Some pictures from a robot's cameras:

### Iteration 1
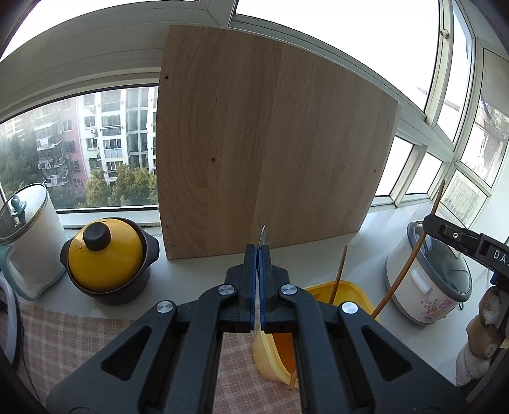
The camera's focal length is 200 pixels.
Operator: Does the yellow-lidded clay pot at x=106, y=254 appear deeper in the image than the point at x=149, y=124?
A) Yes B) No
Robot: B
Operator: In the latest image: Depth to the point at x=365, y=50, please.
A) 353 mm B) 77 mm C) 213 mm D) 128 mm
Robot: A
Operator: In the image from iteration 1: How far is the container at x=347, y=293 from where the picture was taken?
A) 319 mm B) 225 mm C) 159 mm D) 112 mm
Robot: B

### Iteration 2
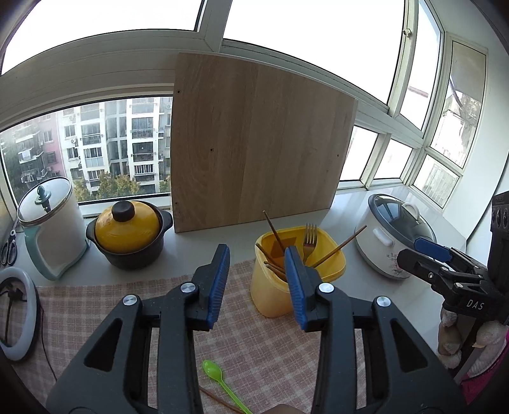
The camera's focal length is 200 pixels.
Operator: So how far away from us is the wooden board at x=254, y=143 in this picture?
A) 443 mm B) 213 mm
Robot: A
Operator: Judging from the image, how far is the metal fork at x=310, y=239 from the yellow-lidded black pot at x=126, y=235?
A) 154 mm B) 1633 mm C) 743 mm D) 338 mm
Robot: D
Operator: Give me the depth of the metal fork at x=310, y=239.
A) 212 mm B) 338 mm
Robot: B
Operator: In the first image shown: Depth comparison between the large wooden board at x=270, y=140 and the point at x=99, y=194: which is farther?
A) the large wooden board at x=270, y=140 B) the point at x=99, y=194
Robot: B
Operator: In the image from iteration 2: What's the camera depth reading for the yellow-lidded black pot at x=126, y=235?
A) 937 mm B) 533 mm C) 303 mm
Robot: C
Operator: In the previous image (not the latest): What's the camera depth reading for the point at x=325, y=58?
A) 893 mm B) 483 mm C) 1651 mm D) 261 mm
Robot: D
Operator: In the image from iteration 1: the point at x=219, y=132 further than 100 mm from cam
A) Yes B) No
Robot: A
